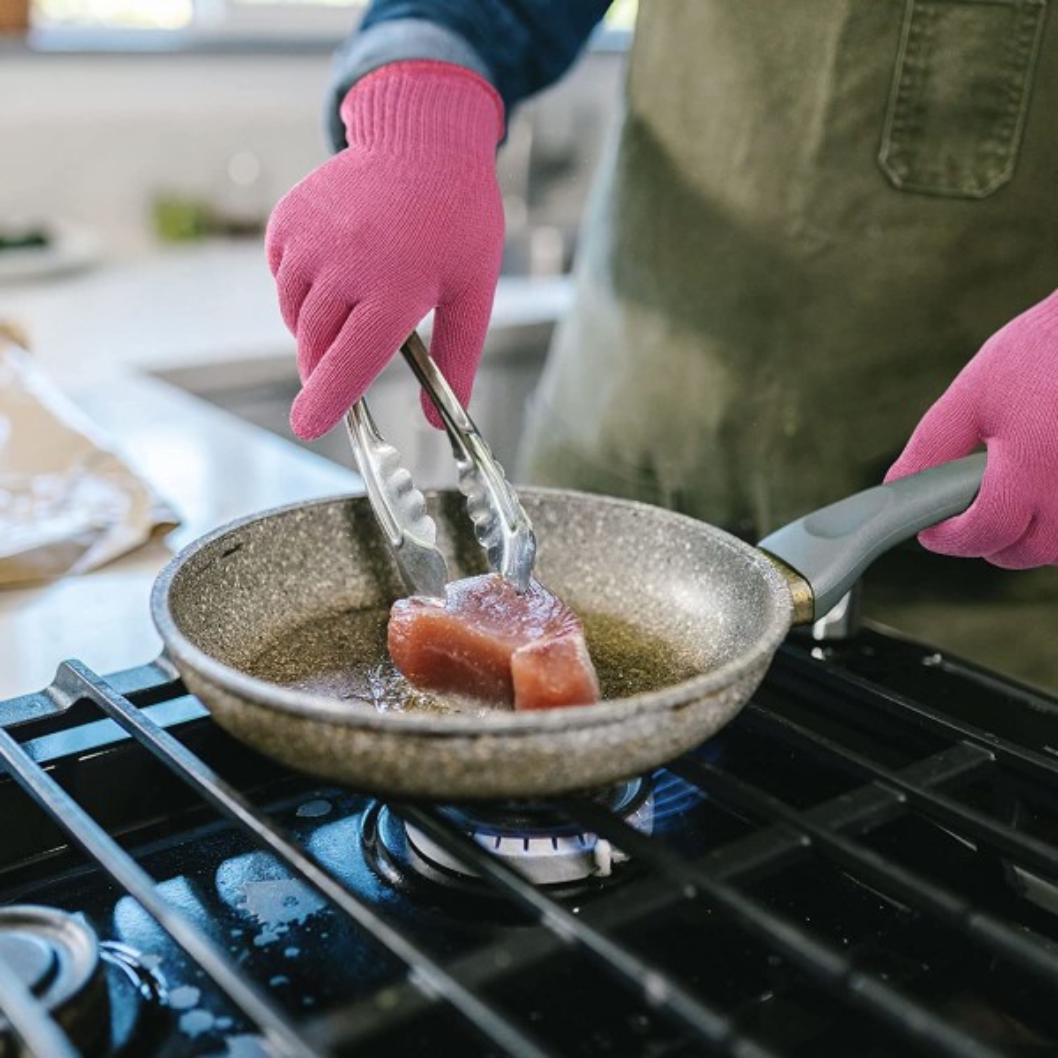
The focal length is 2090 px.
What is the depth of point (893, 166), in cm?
106.3
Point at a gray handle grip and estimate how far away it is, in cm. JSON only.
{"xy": [870, 526], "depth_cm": 83.3}
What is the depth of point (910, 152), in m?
1.057
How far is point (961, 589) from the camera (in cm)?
107.8
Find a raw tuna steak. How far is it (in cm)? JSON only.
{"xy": [494, 644], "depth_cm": 76.9}
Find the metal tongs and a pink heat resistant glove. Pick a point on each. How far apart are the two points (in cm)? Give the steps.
Metal tongs: at (413, 505), depth: about 86.2 cm
Pink heat resistant glove: at (394, 237), depth: about 91.6 cm
Gap across the image: about 11.9 cm
Depth gap = 91.6 - 86.2 = 5.4 cm
Distance = sqrt(gap across the image^2 + depth gap^2) = sqrt(11.9^2 + 5.4^2) = 13.1 cm
